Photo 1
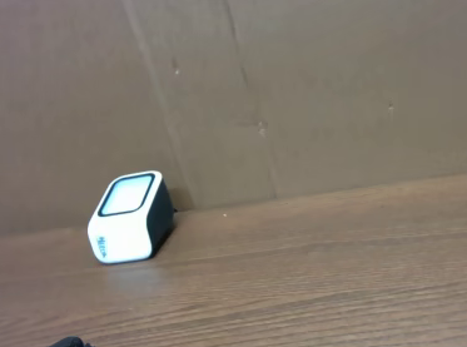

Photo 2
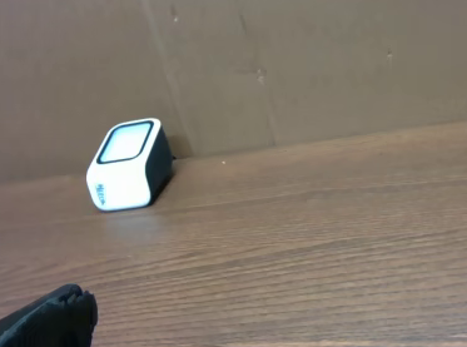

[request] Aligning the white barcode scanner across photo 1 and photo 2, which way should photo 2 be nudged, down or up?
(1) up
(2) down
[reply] 2
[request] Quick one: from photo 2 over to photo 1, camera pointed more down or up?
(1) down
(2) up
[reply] 2
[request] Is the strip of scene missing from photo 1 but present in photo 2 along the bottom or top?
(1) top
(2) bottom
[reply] 2
